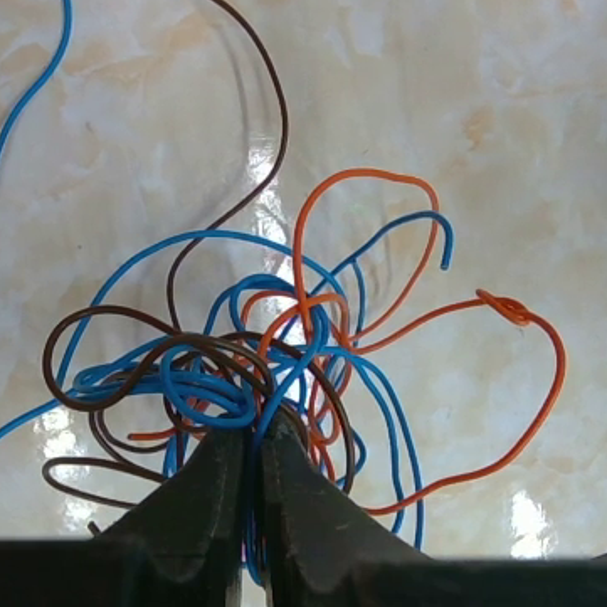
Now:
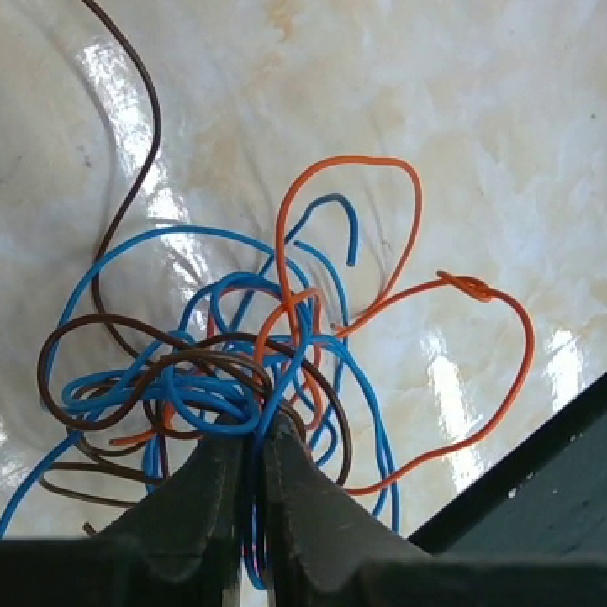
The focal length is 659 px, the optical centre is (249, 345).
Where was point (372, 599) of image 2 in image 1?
on the gripper
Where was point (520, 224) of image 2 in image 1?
out of view
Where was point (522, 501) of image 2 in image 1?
out of view
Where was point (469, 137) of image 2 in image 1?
out of view
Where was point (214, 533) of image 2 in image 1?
on the gripper
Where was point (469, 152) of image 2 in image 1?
out of view
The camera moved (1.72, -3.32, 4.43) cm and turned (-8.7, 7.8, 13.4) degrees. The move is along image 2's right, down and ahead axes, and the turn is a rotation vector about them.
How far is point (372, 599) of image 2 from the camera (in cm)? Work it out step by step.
In image 1: it moves with the camera, so can't triangulate
Depth ≈ 3.4 cm
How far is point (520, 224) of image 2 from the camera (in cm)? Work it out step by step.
In image 1: out of view, so can't triangulate
Depth ≈ 26.7 cm
